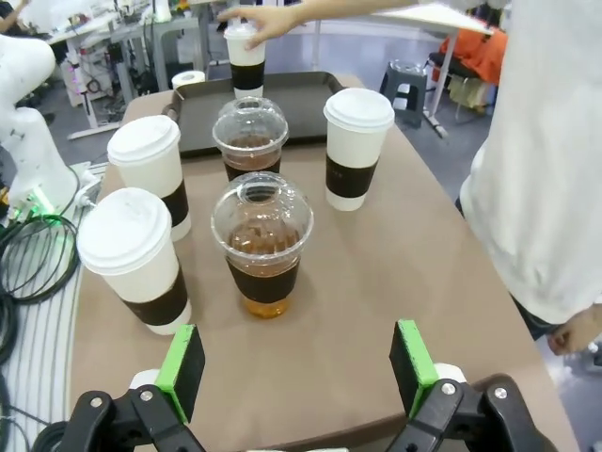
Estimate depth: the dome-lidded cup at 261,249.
About 27.6 centimetres.
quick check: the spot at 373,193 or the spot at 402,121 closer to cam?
The spot at 373,193.
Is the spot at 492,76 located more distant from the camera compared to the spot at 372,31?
No.
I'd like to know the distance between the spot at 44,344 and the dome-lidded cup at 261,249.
About 51.6 centimetres.
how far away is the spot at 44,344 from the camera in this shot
About 47.4 centimetres.
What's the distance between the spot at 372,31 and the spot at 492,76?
About 236.1 centimetres.
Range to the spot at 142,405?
About 8.1 centimetres.
